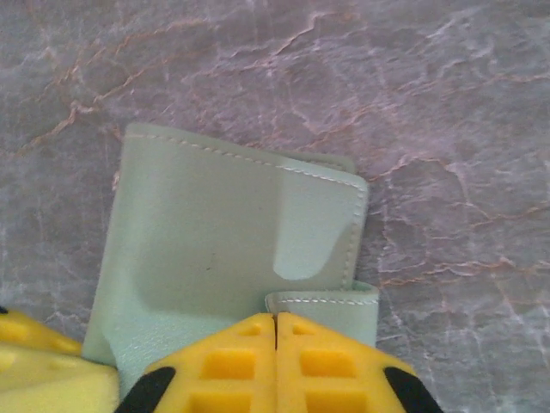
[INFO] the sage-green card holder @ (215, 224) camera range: 94 millimetres
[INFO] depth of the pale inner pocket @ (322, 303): 100 millimetres
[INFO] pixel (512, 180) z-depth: 104 millimetres
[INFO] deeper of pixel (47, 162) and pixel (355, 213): Pixel (47, 162)
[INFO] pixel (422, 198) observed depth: 111 millimetres
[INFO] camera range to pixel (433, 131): 109 millimetres
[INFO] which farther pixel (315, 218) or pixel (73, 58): Pixel (73, 58)
